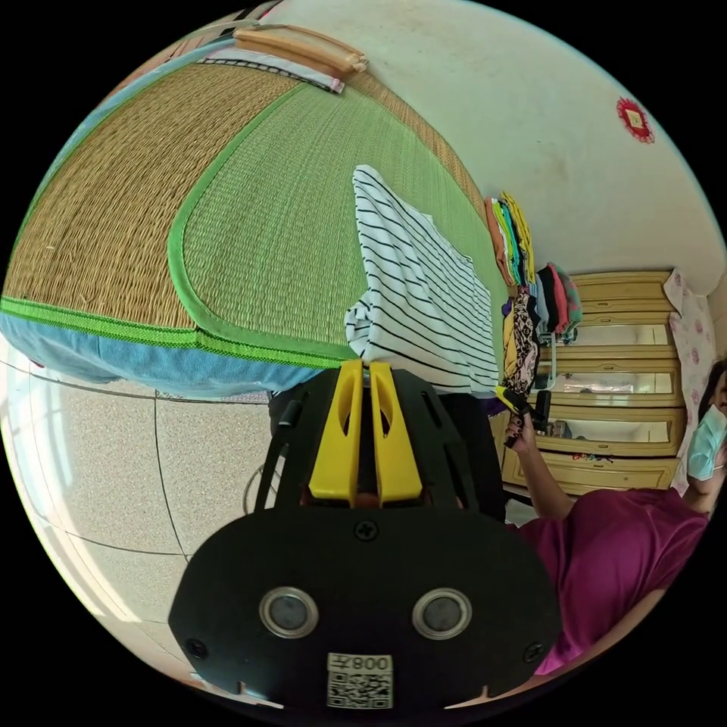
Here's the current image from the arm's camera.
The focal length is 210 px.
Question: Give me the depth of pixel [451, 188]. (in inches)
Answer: 19

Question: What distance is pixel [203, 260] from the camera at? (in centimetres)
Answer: 13

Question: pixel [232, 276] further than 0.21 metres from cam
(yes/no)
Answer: no

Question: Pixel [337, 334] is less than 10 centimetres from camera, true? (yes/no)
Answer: no

